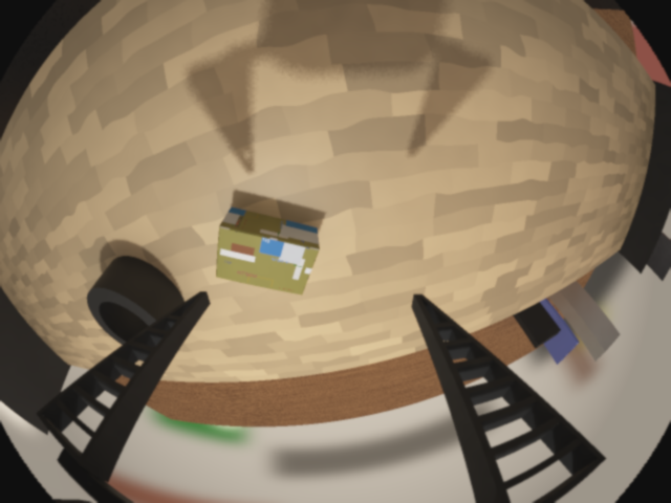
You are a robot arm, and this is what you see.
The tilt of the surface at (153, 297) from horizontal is 90°.
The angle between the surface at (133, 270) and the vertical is 0°.
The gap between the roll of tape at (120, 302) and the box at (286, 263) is 7.6 centimeters.
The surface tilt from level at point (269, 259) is 0°.
